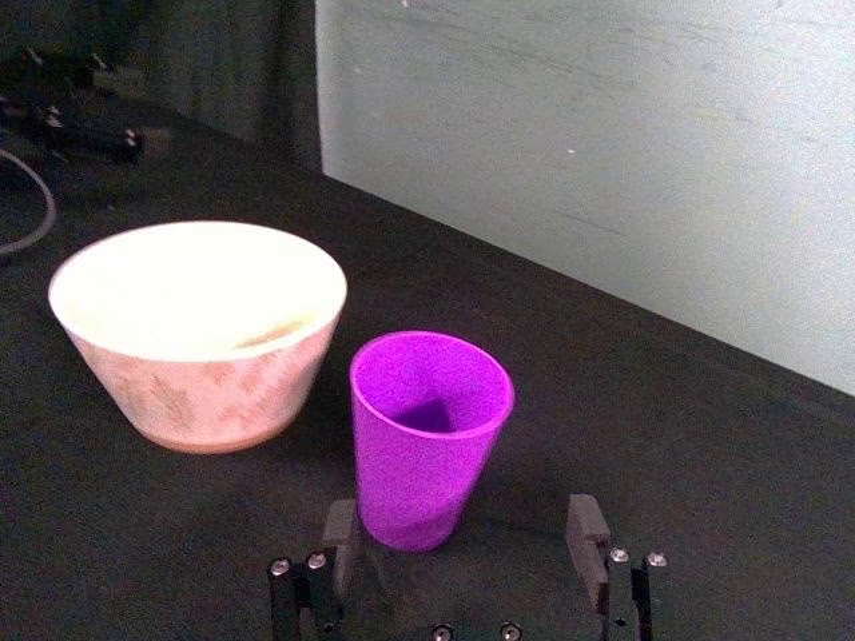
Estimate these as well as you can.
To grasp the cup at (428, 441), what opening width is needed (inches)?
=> roughly 2.2 inches
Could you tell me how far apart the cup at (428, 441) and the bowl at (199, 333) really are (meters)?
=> roughly 0.199 meters
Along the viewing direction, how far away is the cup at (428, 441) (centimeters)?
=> roughly 18.2 centimeters
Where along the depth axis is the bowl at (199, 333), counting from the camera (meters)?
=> roughly 0.320 meters
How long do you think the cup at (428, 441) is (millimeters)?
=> roughly 99 millimeters
